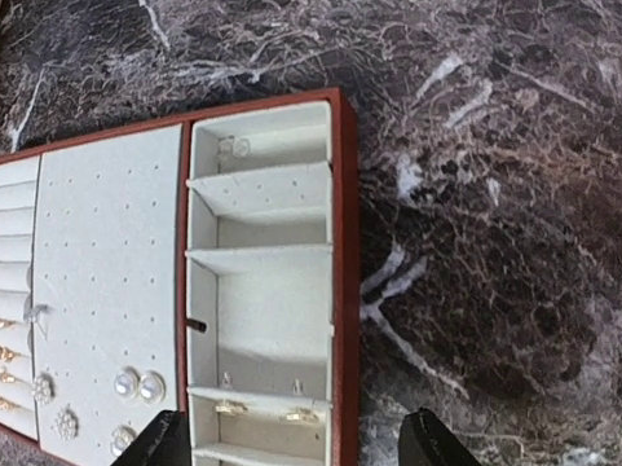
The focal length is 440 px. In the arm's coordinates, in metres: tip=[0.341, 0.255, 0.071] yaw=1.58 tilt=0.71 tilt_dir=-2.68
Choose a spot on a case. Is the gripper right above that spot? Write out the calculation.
Case: at (177, 253)
Going straight down, the gripper lands at: (339, 395)
Gap right in the picture ≈ -0.060 m
Gap up in the picture ≈ 0.047 m
Picture right, in the arm's axes = (cos(yaw), sin(yaw)) = (cos(1.58), sin(1.58)) = (-0.009, 1.000)
Picture up, in the arm's axes = (-sin(yaw), cos(yaw)) = (-1.000, -0.009)
Move = gap right × picture right + gap up × picture up = -0.060 × (-0.009, 1.000) + 0.047 × (-1.000, -0.009) = (-0.046, -0.060) m
New position = tip + move = (0.341, 0.255) + (-0.046, -0.060) = (0.295, 0.195) m
Distance to move = √((-0.046)² + (-0.060)²) = 0.076 m
Lined up (within 0.02 m)? 0.076 ≥ 0.02, so no
